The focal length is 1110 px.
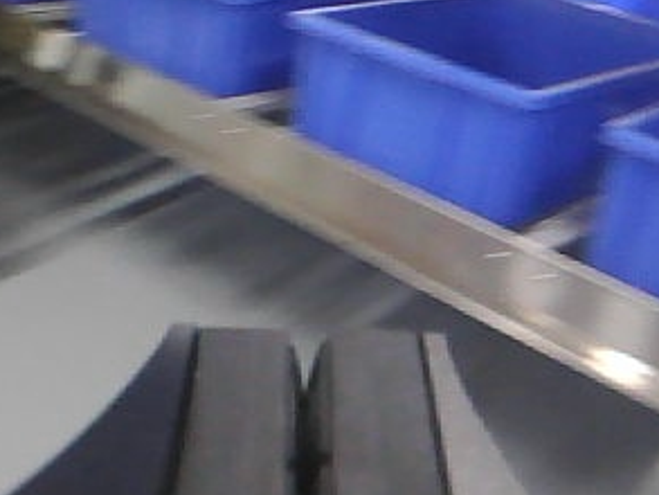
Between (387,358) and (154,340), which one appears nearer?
(387,358)

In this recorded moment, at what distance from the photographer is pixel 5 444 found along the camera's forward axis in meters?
1.404

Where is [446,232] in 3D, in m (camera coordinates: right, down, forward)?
(0.126, -0.017, 1.208)

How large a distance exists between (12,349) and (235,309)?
33.1 cm

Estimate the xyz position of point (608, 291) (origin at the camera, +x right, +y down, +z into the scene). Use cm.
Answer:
(27.3, 4.2, 111.5)

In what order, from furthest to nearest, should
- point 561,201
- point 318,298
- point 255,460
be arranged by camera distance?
1. point 318,298
2. point 561,201
3. point 255,460

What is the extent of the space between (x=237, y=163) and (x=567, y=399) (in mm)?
587

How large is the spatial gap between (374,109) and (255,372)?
1192mm

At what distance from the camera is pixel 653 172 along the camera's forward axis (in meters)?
1.119

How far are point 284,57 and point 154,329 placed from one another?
1.495 ft

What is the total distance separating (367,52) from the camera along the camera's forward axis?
4.093ft

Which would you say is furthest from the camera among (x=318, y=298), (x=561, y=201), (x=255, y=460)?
(x=318, y=298)

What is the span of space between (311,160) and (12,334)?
572mm

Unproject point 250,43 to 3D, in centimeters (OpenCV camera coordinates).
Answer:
(-9.9, -25.7, 138.4)

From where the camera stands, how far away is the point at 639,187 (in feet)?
3.721

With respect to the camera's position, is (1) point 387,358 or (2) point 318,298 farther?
(2) point 318,298

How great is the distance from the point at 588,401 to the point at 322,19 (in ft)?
2.214

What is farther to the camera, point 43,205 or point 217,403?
point 43,205

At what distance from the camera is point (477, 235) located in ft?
3.885

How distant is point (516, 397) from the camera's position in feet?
5.173

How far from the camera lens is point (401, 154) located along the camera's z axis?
1293 millimetres

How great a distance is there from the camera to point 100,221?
1.866 metres

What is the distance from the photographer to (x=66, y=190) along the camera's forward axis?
194.6cm
